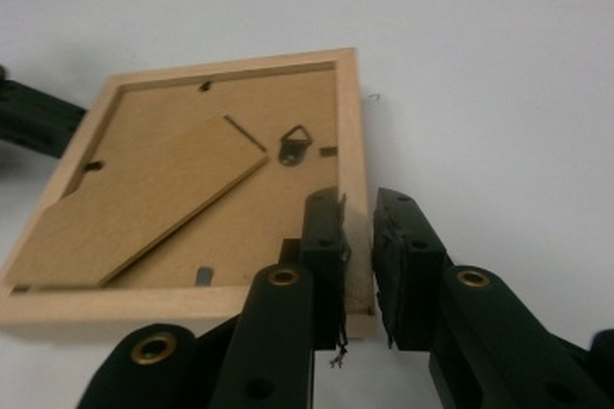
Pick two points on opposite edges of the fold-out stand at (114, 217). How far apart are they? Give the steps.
Physical span ≈ 8.1 cm
Opposite edges: (19, 289), (237, 126)
Span in pixels = √((237 − 19)² + (289 − 126)²) = 272 px
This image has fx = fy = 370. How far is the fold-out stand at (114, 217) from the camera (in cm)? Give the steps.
Depth = focal length × physical span ÷ span in pixels = 370 × 8.1 ÷ 272 = 11.0 cm
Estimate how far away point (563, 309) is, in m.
0.119
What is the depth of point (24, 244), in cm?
10.7
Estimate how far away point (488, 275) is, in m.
0.072
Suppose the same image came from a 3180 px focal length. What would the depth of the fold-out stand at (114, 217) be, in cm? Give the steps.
Depth = focal length × physical span ÷ span in pixels = 3180 × 8.1 ÷ 272 = 94.7 cm
